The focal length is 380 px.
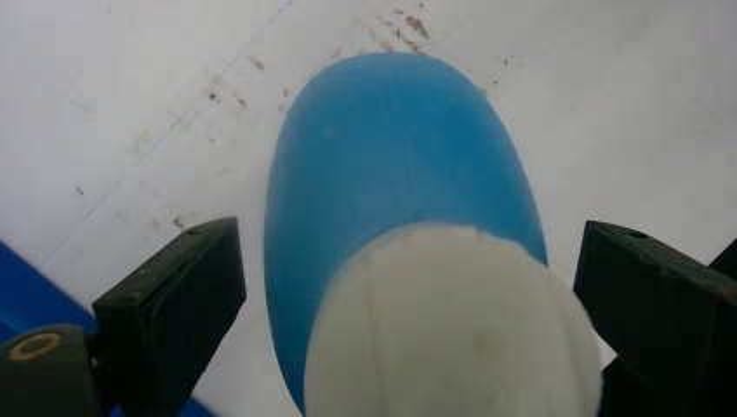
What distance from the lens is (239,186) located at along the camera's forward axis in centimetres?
22.1

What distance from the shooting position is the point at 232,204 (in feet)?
0.73

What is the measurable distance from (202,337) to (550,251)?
21.6 centimetres

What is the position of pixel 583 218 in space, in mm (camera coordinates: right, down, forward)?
(134, 6, 235)

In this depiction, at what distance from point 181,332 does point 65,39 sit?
226 mm

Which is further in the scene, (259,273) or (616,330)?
(259,273)

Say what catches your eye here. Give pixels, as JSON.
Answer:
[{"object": "white cap", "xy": [452, 320]}]

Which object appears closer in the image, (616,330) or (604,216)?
(616,330)

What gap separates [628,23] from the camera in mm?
226

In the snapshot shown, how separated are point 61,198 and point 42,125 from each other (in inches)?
1.66

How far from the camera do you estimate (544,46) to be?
22.4 cm

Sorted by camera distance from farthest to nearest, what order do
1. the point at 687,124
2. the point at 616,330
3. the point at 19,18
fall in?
the point at 687,124 > the point at 19,18 > the point at 616,330

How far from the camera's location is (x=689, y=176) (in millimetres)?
236

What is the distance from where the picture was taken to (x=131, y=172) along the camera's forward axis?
8.53 inches

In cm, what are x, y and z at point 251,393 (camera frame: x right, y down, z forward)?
(-7.3, 11.4, 23.3)

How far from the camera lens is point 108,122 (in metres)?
0.21

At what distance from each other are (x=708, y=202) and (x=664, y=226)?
3.2 cm

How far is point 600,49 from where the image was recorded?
0.23 metres
